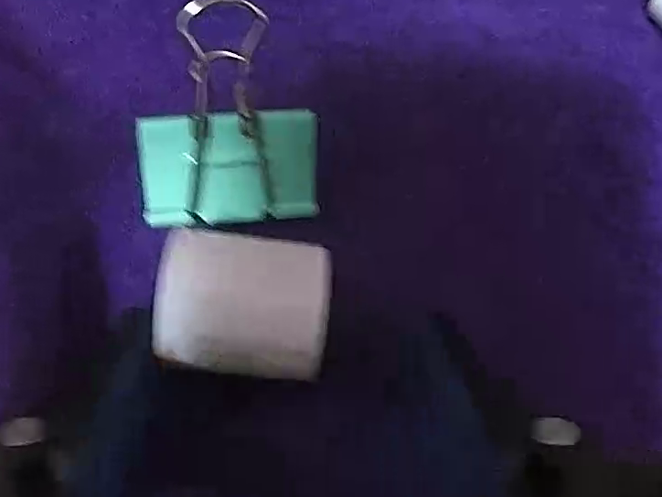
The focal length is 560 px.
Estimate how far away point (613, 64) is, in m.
0.18
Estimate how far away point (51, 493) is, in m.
0.07
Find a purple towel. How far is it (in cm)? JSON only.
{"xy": [517, 203], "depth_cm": 14.7}
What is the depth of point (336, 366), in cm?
12.3
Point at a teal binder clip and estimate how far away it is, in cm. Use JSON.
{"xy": [229, 167], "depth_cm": 13.0}
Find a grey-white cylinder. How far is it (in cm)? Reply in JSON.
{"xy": [242, 318], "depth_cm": 10.2}
